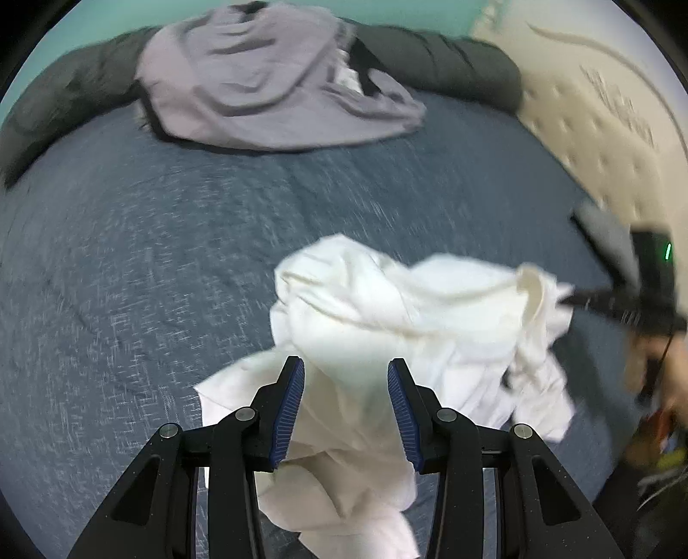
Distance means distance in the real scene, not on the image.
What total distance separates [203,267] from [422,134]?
444 millimetres

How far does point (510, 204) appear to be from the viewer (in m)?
0.380

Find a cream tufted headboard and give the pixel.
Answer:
(602, 128)

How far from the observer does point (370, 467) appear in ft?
0.492

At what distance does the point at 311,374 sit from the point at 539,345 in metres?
0.216

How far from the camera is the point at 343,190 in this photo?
0.291 meters

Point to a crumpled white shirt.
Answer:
(387, 310)

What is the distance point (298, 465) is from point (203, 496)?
0.260 ft

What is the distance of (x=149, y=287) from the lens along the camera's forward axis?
188 millimetres

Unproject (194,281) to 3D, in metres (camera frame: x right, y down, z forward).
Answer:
(-0.126, -0.010, 0.202)

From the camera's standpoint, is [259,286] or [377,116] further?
[377,116]

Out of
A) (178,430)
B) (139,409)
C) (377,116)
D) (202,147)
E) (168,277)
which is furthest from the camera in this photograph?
(377,116)

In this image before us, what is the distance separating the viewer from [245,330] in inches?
7.68

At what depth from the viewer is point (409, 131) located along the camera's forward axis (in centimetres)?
40.8

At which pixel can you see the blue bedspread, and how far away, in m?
(150,257), 0.200 m

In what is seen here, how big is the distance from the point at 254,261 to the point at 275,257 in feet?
0.063

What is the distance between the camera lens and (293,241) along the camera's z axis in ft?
0.795

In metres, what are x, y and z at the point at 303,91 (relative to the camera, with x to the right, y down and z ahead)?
(-0.062, -0.315, 0.325)

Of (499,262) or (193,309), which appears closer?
(193,309)

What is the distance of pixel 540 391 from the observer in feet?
0.708
